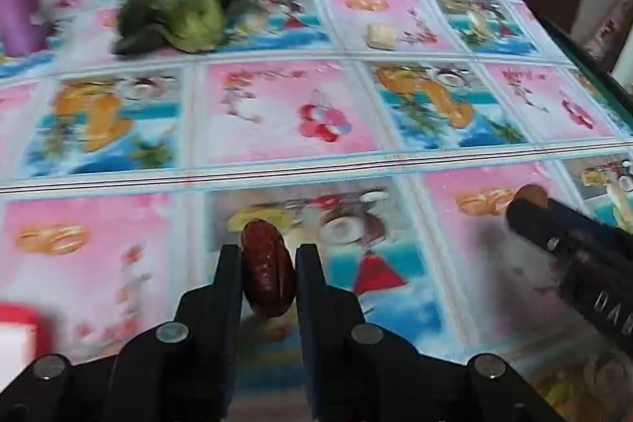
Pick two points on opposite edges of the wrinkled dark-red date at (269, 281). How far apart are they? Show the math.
True span ≈ 3.1 cm
Opposite edges: (266, 221), (271, 318)
Apparent span = sqrt((271 - 266)^2 + (318 - 221)^2) = 97 px
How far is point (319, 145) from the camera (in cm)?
28.4
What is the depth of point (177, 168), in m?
0.27
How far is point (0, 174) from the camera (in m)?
0.26
